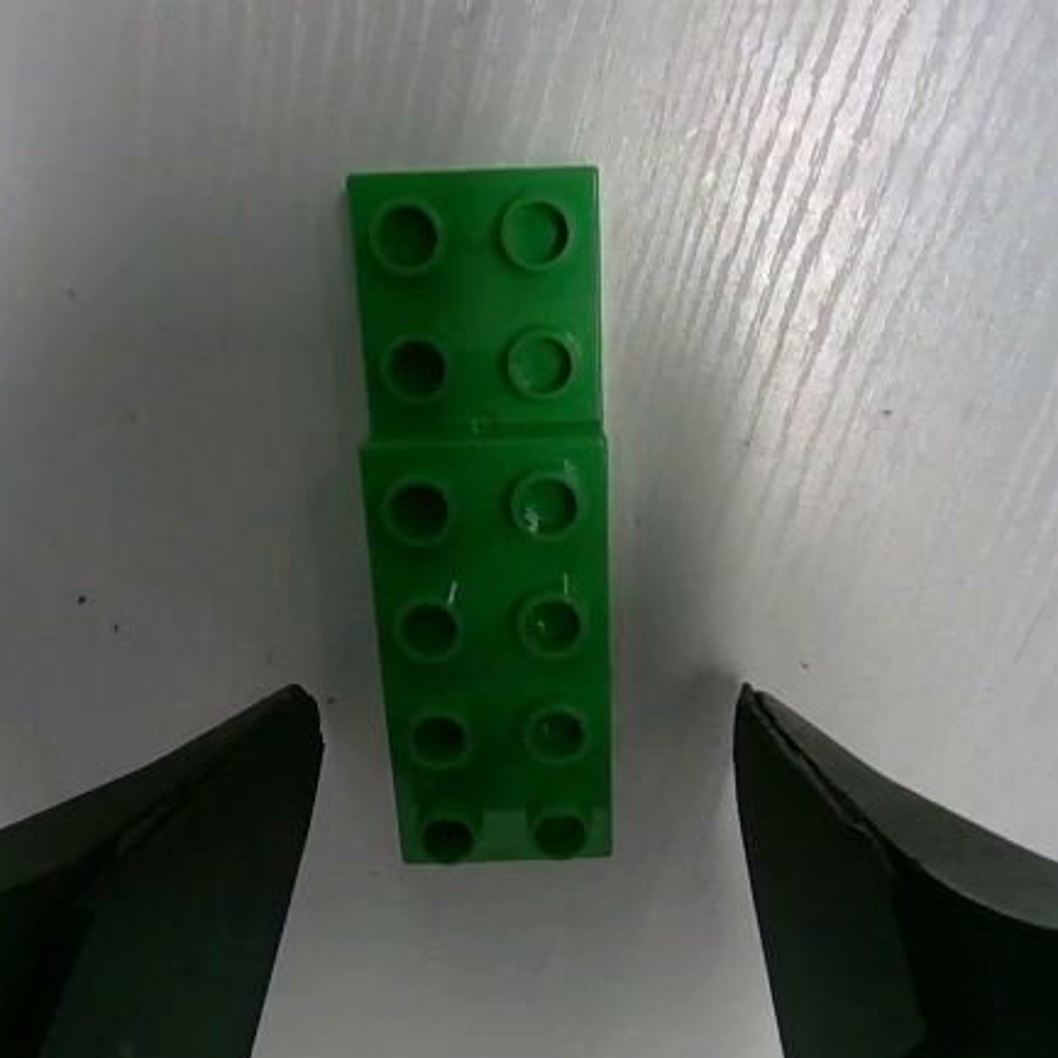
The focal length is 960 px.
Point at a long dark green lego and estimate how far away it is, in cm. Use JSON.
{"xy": [480, 269], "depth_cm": 11.9}
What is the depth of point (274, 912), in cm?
12.5
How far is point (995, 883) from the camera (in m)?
0.075
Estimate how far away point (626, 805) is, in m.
0.161
